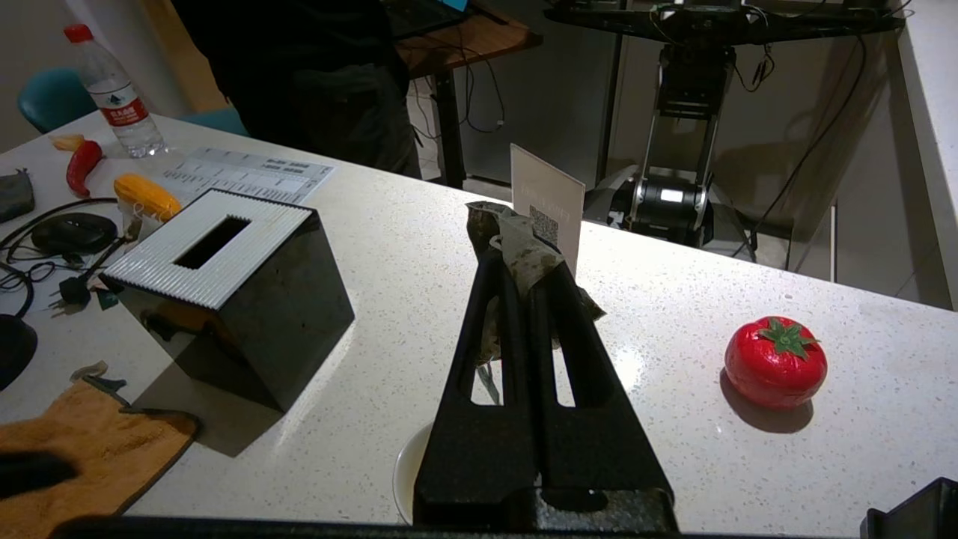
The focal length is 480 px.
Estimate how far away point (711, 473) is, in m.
0.40
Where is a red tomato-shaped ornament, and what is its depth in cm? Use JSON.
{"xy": [776, 365], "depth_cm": 39.7}
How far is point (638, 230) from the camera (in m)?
1.35
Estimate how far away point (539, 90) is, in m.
1.68
